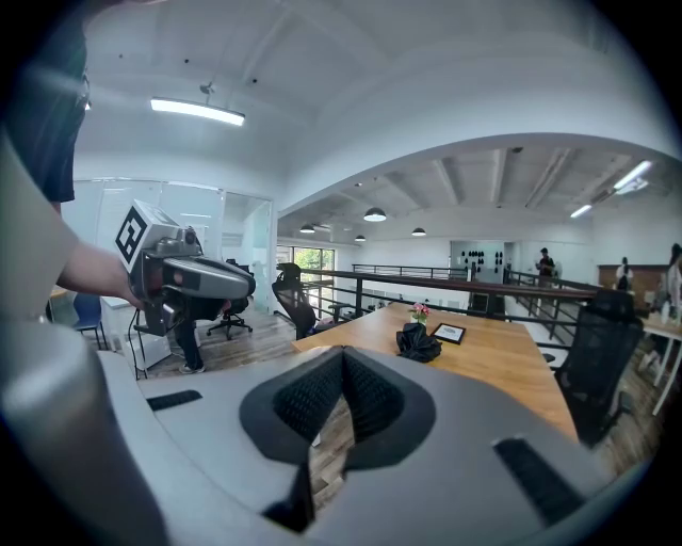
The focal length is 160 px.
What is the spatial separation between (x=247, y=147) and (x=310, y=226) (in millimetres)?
3247

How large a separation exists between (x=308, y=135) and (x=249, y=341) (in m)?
3.627

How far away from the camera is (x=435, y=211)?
5.511m

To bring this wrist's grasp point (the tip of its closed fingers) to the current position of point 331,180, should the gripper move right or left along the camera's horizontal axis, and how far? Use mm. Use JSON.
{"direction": "left", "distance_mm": 147}

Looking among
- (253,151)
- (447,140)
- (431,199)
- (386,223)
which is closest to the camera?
(447,140)

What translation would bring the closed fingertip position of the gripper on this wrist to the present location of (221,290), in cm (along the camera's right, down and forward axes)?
(-11.5, -3.2, 3.0)

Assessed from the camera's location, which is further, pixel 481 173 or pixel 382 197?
pixel 382 197

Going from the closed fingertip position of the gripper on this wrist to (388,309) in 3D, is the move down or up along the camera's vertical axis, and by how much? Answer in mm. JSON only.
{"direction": "down", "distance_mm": 252}

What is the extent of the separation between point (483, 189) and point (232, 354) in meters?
7.115

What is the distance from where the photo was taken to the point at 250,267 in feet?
10.849

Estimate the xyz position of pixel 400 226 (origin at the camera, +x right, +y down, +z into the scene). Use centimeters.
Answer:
(234.6, -176.4, 631.4)

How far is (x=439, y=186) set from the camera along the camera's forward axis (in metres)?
4.195

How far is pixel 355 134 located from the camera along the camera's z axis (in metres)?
1.708

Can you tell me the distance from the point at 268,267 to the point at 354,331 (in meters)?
2.743

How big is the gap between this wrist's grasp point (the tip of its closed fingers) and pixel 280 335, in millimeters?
2631

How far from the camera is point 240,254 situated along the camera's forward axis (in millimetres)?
3062

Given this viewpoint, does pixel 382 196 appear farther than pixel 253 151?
Yes

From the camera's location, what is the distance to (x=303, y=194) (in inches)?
98.25

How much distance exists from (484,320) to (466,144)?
54.91 inches

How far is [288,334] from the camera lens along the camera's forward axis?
2.390 meters

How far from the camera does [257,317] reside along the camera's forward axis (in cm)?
294.4

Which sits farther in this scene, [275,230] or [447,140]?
[275,230]

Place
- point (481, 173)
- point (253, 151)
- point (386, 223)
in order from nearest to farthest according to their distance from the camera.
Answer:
point (253, 151), point (481, 173), point (386, 223)

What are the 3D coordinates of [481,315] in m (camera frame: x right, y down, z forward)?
(1.048, 0.349, 0.977)

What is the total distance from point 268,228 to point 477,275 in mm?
7250

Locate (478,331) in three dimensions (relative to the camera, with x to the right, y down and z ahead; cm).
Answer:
(75.8, 34.6, 70.7)

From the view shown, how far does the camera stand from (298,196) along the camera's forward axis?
8.508 feet
